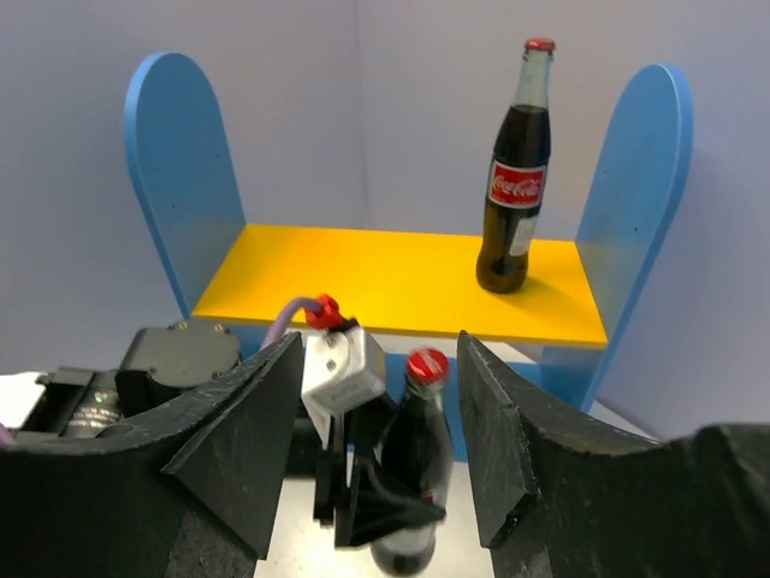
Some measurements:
How far should the hand move laterally to line up with the red cap at pixel (426,364), in metres? Positive means right.
Answer:
0.025
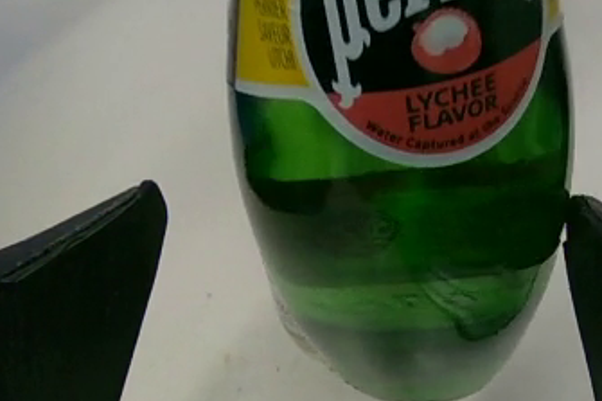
How far should the hand move laterally to line up with the green bottle, in metres? Positive means right.
Answer:
0.008
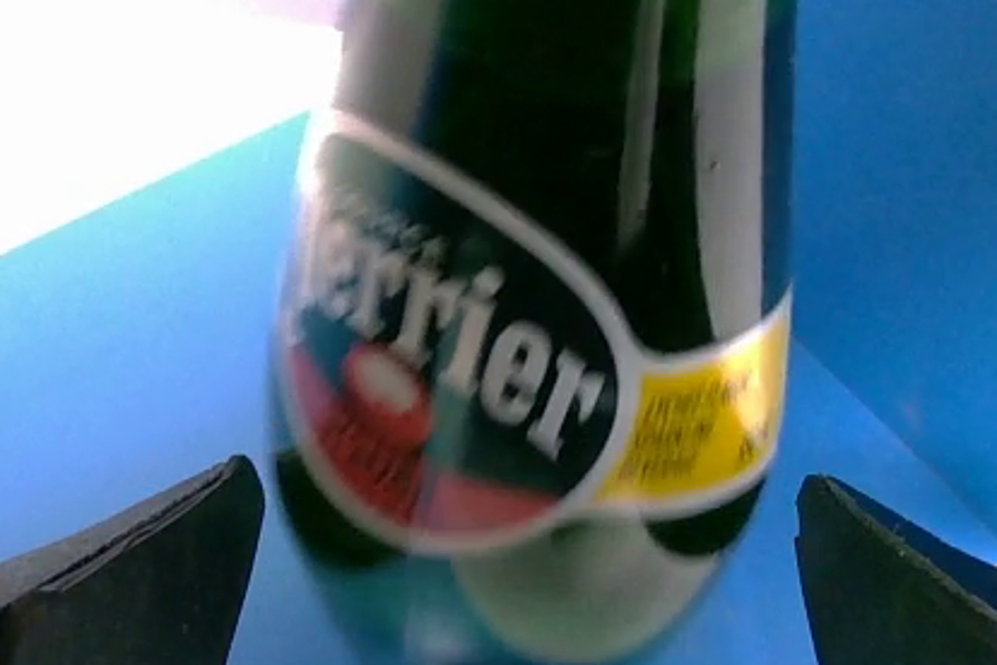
How far should the hand move laterally to line up with the green bottle, in metres? Use signs: + is right.
Answer:
-0.001
